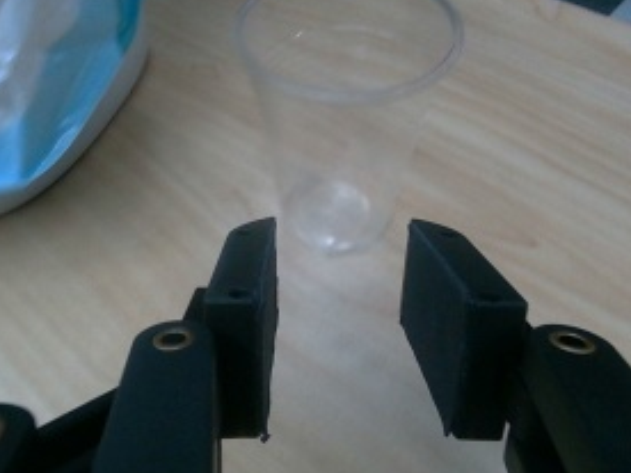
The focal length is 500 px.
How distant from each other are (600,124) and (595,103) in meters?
0.016

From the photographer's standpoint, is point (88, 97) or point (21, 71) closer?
point (21, 71)

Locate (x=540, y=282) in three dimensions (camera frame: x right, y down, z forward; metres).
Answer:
(0.093, 0.019, 0.210)

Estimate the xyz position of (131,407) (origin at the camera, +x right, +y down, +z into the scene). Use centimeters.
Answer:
(-2.2, 2.1, 5.9)

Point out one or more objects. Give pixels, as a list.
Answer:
- cup [346, 113]

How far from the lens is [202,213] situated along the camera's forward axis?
230mm

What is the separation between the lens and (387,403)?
18.1 centimetres

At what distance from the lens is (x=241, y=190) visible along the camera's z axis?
23.8 cm

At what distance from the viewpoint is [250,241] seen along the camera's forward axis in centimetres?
10.0

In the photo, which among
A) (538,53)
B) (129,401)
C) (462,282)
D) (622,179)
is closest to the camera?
(129,401)

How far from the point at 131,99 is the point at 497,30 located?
224 mm

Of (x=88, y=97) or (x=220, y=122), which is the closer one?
(x=88, y=97)

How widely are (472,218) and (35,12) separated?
0.609 feet

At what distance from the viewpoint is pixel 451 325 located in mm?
84

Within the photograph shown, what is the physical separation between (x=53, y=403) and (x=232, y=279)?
139mm

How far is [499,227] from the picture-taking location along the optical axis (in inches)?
8.90

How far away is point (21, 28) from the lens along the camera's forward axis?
0.465ft

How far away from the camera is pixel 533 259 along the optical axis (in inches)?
8.53
